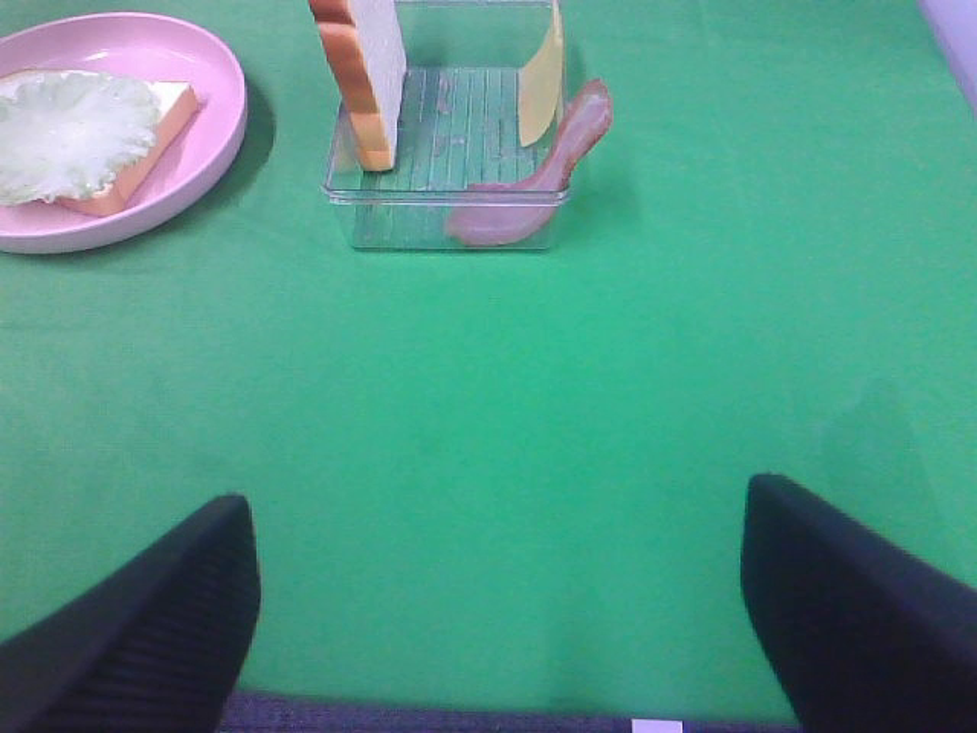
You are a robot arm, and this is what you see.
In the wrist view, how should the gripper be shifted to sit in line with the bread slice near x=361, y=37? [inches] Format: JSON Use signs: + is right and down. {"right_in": -2.3, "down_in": -3.0}
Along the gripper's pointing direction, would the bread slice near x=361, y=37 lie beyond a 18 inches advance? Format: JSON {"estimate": false}
